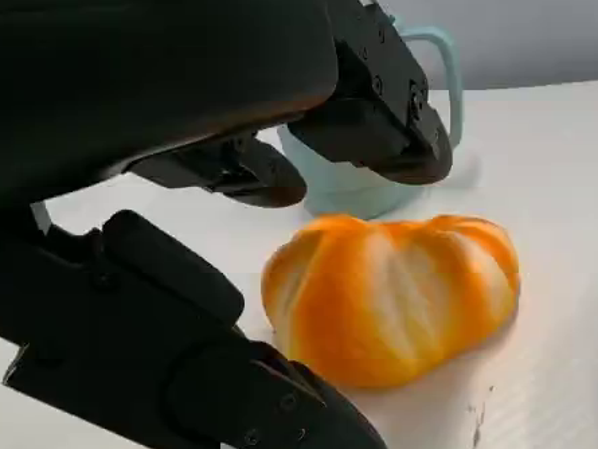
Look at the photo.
Question: depth from camera for pixel [453, 74]
Answer: Roughly 26.2 cm.

Question: Of pixel [462, 391] and pixel [523, 246], which lies nearer to the camera?
Answer: Pixel [462, 391].

Question: how far between pixel [462, 391] and pixel [453, 74]
Answer: Roughly 15.7 cm.

Question: What depth does the camera see pixel [496, 42] at?
Answer: Roughly 42.5 cm.

